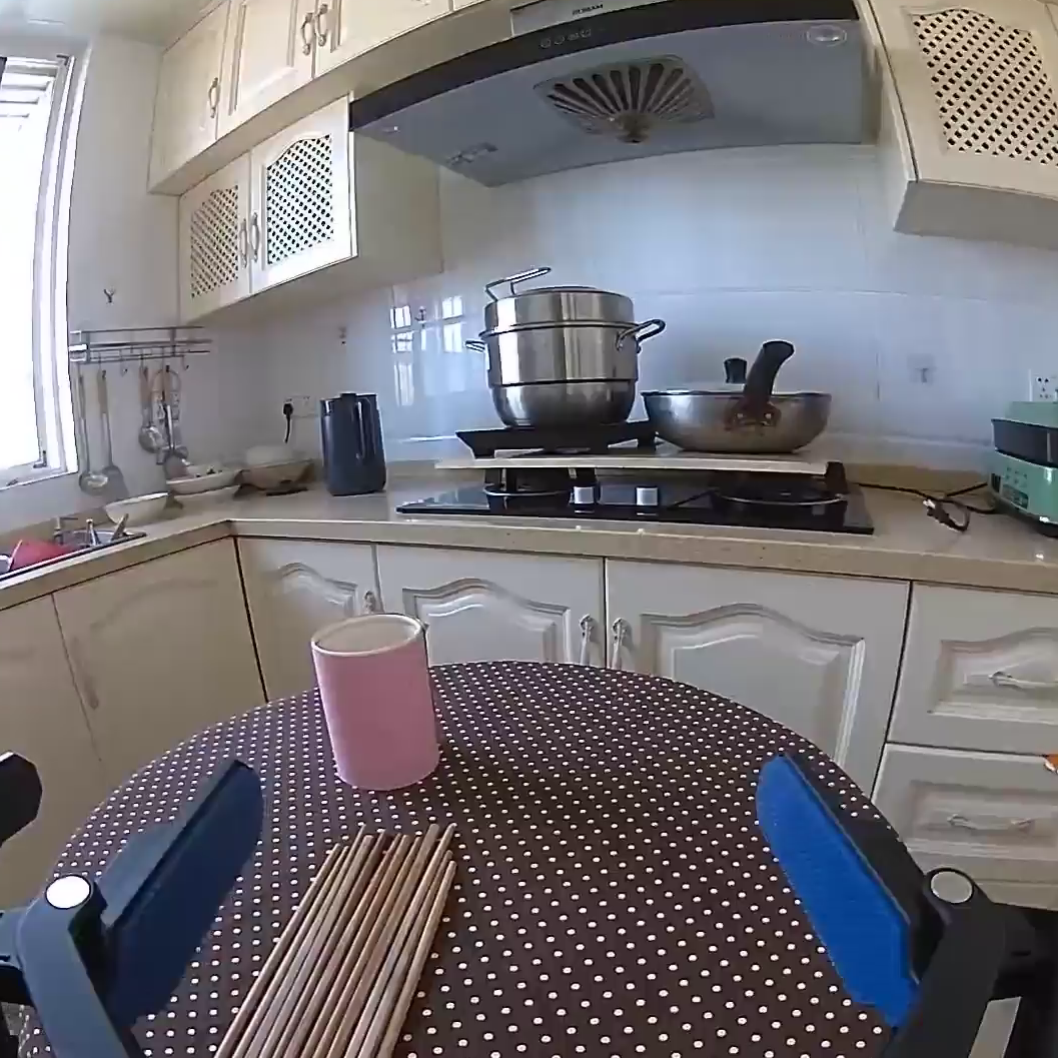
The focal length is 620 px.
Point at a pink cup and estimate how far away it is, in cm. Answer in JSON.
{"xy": [369, 662], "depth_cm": 40.4}
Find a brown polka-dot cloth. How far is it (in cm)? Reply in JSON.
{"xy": [632, 1042], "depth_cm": 21.7}
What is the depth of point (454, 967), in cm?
27.1
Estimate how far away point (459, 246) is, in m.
1.414
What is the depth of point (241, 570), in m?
1.246
